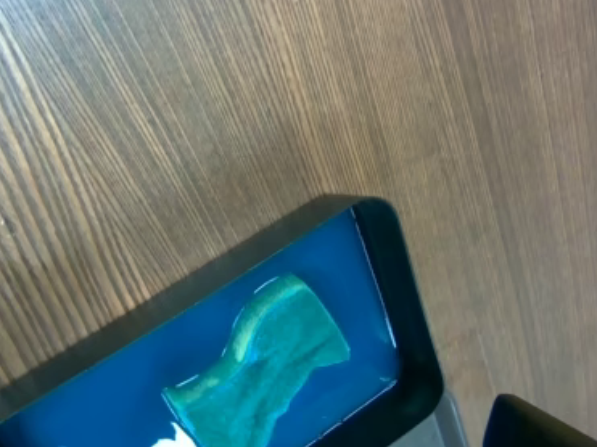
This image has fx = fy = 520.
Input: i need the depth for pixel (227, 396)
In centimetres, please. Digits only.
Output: 31.0
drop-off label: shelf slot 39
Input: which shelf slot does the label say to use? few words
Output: Shelf slot 39
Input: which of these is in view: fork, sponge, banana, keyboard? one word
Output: Sponge
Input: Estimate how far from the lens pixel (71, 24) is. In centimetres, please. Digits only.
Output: 24.0
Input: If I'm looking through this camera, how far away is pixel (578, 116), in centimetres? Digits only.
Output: 44.2
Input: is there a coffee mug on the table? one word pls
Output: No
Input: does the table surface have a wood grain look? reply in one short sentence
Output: Yes, the surface has a brown wood grain.
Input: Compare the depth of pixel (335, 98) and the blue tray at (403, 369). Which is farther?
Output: blue tray at (403, 369)
